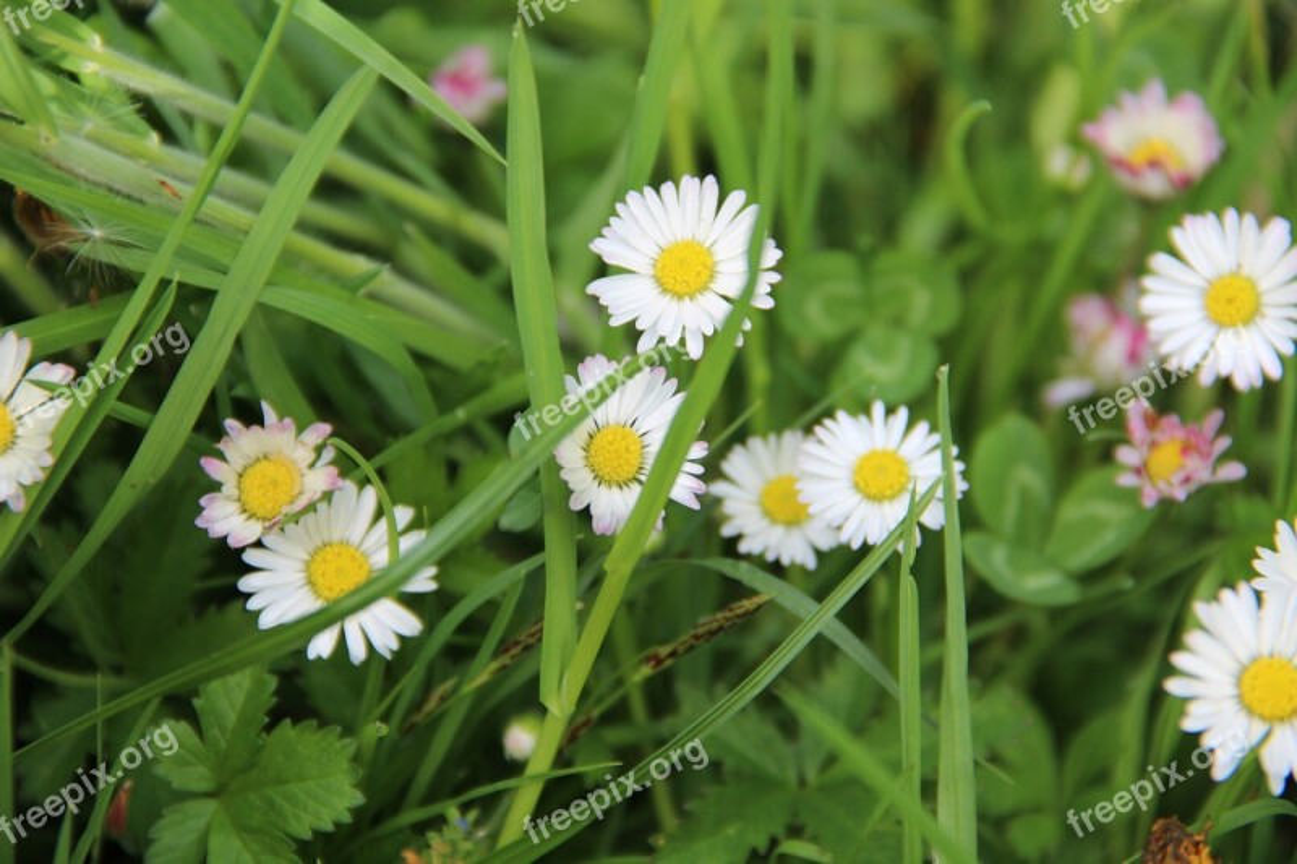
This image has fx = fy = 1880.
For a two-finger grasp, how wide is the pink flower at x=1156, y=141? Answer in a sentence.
From the image, the width of the pink flower at x=1156, y=141 is estimated at 2.0 cm.
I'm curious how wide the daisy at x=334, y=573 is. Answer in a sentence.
From the image, the width of the daisy at x=334, y=573 is estimated at 2.2 cm.
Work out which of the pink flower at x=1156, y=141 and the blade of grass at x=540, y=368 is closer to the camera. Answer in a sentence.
Of the pink flower at x=1156, y=141 and the blade of grass at x=540, y=368, the shallower in depth is the blade of grass.
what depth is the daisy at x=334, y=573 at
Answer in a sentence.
In camera coordinates, the daisy at x=334, y=573 has a depth of 21.6 cm.
